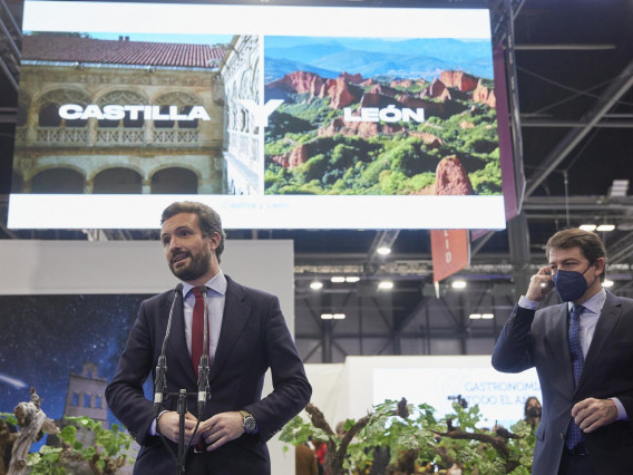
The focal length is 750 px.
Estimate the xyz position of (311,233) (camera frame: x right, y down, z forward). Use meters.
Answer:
(-0.10, -0.08, 15.44)

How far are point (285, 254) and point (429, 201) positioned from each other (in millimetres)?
1039

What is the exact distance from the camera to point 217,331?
2.21m

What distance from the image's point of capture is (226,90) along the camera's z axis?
5.30 m

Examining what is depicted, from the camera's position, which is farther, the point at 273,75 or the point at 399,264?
the point at 399,264

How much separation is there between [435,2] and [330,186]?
1836 millimetres

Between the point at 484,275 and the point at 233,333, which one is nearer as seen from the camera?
the point at 233,333

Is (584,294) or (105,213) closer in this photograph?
(584,294)

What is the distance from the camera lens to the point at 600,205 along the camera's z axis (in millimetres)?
11952

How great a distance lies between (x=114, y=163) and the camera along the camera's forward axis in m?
5.05

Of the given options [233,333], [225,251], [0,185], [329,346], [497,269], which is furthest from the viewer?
[329,346]

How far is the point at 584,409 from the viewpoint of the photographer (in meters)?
2.30

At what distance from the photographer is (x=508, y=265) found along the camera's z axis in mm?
15479

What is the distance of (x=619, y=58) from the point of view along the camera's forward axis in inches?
339

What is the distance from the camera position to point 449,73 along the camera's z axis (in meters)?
5.52

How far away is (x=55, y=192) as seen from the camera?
16.1 feet

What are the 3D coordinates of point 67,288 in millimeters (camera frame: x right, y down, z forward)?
(-1619, 329, 4831)

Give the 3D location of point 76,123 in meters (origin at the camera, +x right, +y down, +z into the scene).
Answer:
(-1.66, -0.79, 5.13)

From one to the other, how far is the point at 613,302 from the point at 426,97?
3.15m

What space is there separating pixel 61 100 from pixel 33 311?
1.48 metres

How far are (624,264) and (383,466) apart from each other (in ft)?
43.4

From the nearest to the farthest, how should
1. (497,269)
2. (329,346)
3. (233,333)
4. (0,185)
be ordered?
1. (233,333)
2. (0,185)
3. (497,269)
4. (329,346)

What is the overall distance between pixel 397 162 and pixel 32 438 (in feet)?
9.54
